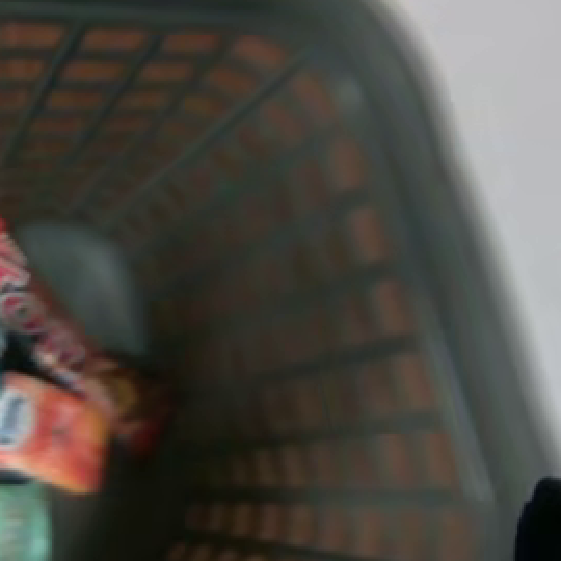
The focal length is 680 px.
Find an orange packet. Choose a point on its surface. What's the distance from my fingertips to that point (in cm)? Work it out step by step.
Where the fingertips would meet: at (182, 516), depth ≈ 9.5 cm
Orange packet: at (44, 433), depth ≈ 39.1 cm
Forward = object depth - fingertip depth = 39.1 - 9.5 = 29.6 cm
Right of the fingertips ≈ -8.3 cm
Down from the fingertips ≈ 5.6 cm
Total distance = √(forward² + right² + down²) = √(29.6² + (-8.3)² + 5.6²) = 31.2 cm
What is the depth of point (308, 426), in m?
0.358
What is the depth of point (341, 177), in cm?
31.2
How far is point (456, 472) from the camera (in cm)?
28.8
